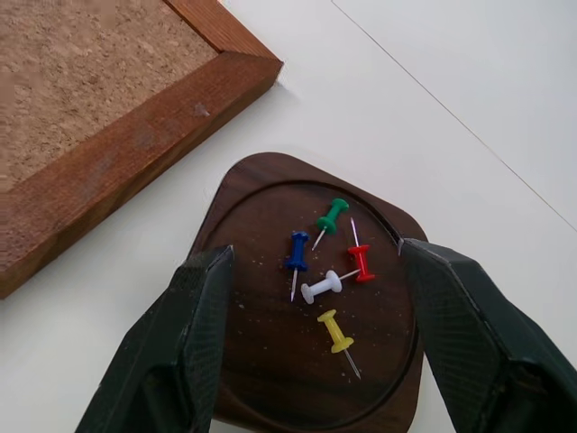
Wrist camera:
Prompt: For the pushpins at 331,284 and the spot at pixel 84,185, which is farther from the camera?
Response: the pushpins at 331,284

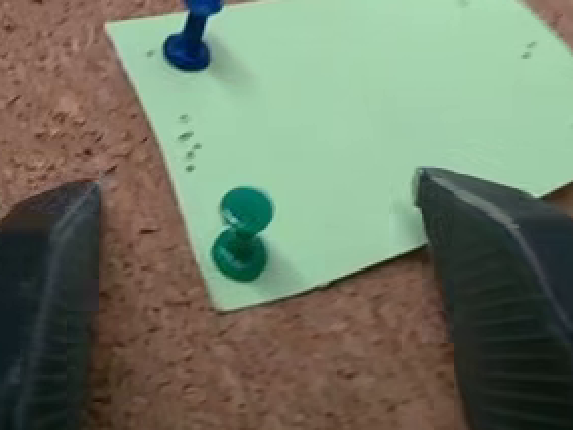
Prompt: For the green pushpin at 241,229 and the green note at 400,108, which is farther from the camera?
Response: the green note

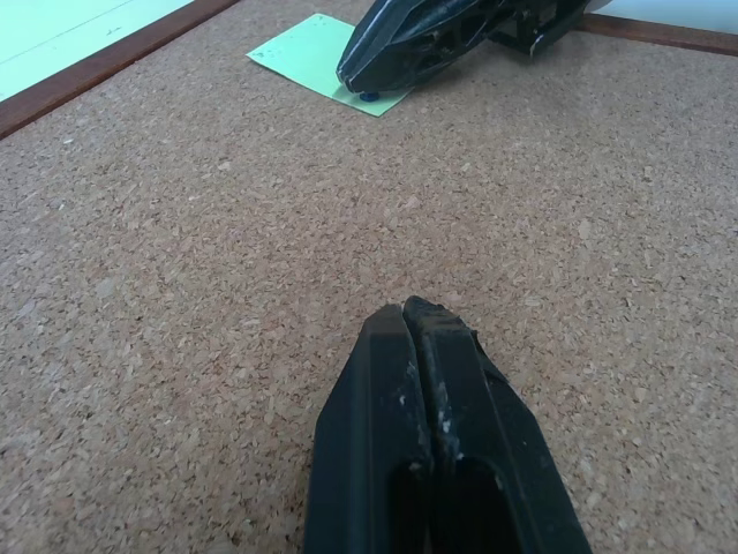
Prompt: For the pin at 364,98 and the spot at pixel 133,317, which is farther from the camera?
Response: the pin at 364,98

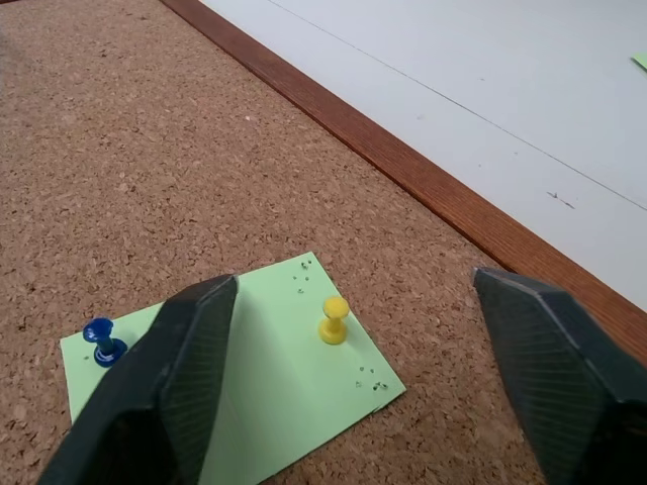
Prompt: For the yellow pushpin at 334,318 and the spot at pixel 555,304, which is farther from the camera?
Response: the yellow pushpin at 334,318

